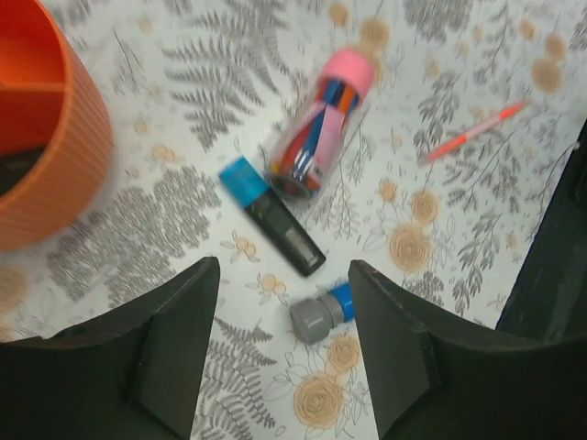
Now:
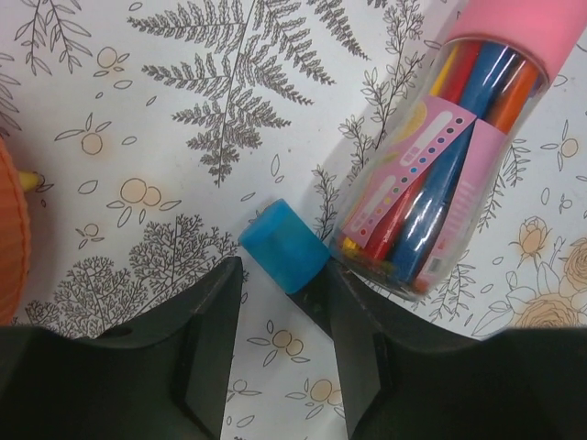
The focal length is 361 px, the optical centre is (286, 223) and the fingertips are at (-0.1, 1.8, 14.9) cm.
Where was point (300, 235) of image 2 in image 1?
[251, 174]
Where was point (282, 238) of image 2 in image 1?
[241, 175]
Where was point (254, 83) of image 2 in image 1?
[225, 103]
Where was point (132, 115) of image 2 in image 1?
[162, 114]
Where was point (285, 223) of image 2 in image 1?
[242, 167]
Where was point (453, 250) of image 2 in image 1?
[326, 164]
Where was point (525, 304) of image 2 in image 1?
[392, 231]
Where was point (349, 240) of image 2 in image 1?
[273, 163]
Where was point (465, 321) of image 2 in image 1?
[356, 240]
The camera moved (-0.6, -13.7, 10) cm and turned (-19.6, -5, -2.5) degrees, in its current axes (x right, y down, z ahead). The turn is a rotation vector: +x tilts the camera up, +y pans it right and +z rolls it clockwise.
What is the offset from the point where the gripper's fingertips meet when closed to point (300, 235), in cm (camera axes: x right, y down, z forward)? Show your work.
In image 1: (251, 174)
Lens distortion: small
Corrected for the turn = (251, 174) rotated by (19.6, 5, 2.5) degrees = (286, 36)
Shift in y = 36 - 235 = -199 px
Pixels from centre = 36 - 223 = -187 px
Depth = (focal length × move down - pixels from centre × move ahead) / shift = (361 × (-13.7) - (-187) × 10) / (-199) = (-4945.7 - (-1870)) / (-199) = -3075.7 / (-199) = 15.5 cm
Right of the camera = (x - centre x) × depth / focal length = (300 - 286) × 15.5 / 361 = 0.6 cm
Down from the camera = (y - centre y) × depth / focal length = (235 - 223) × 15.5 / 361 = 0.5 cm
From the fingertips = (right, down, depth) - fingertips = (0.6, 0.5, 15.5) - (-0.1, 1.8, 14.9) = (0.7, -1.3, 0.6) cm
Between the fingers? maybe
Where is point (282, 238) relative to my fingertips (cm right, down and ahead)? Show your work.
In image 1: (241, 175)
Lens distortion: small
Corrected for the turn = (241, 175) rotated by (19.6, 5, 2.5) degrees = (275, 37)
Shift in y = 37 - 238 = -201 px
Pixels from centre = 37 - 223 = -186 px
Depth = (focal length × move down - pixels from centre × move ahead) / shift = (361 × (-13.7) - (-186) × 10) / (-201) = (-4945.7 - (-1860)) / (-201) = -3085.7 / (-201) = 15.4 cm
Right of the camera = (x - centre x) × depth / focal length = (282 - 286) × 15.4 / 361 = -0.2 cm
Down from the camera = (y - centre y) × depth / focal length = (238 - 223) × 15.4 / 361 = 0.6 cm
From the fingertips = (right, down, depth) - fingertips = (-0.2, 0.6, 15.4) - (-0.1, 1.8, 14.9) = (-0.1, -1.2, 0.5) cm
Between the fingers? maybe
